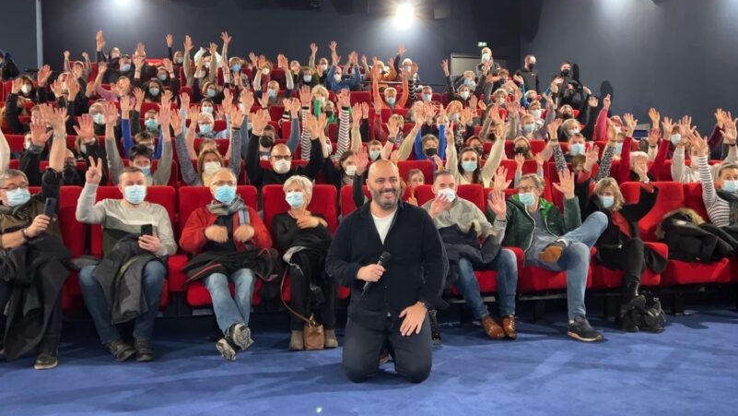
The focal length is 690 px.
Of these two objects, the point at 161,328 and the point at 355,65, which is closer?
the point at 161,328

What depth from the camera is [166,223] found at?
3.49 m

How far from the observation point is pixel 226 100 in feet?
17.9

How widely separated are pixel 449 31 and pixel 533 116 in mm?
6172

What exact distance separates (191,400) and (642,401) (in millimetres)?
1624

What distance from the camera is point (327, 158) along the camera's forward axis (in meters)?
4.62

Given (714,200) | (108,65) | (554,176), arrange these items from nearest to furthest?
1. (714,200)
2. (554,176)
3. (108,65)

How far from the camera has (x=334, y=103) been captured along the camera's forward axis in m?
7.61

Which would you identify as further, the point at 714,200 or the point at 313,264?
the point at 714,200

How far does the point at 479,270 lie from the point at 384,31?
9.32m

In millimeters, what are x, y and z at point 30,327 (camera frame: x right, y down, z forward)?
(-1521, 539, 3065)

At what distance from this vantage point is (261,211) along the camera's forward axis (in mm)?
4001

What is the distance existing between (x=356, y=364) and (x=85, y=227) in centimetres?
174

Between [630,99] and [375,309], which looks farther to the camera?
[630,99]

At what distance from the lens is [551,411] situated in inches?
92.5

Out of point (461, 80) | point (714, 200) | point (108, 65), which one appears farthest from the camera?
point (461, 80)

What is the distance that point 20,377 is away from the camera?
2.81 metres

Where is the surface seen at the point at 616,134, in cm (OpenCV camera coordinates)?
(212, -63, 588)

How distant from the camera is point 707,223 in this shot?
416 cm

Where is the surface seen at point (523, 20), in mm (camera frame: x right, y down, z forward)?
(2844, -3438, 12647)

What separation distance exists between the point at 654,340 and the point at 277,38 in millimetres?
9688

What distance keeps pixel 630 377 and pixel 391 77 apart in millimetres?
7444

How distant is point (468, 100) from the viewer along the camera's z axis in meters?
8.58
